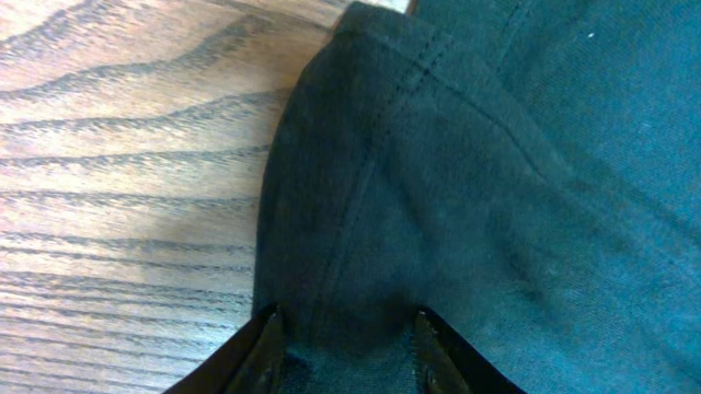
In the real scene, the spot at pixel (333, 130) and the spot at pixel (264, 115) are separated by 17 mm, point to point.
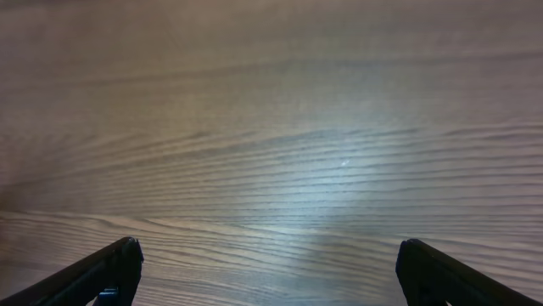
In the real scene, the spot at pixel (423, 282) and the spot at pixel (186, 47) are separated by 422 mm, point to point.
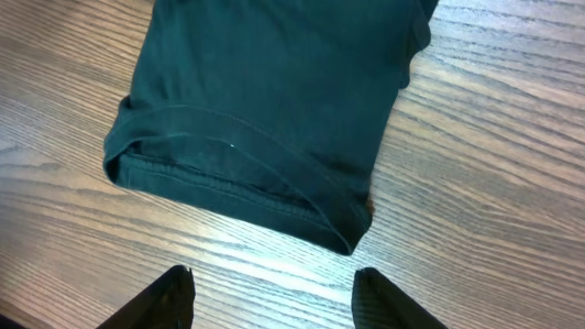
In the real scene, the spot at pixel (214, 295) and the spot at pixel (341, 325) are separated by 102 mm, point to point.
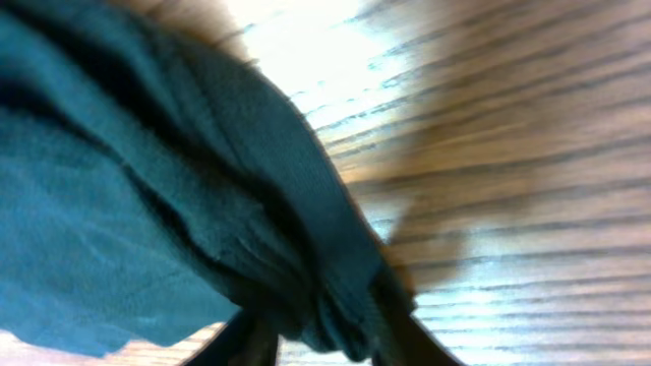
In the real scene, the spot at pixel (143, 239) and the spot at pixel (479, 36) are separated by 101 mm, point to point.
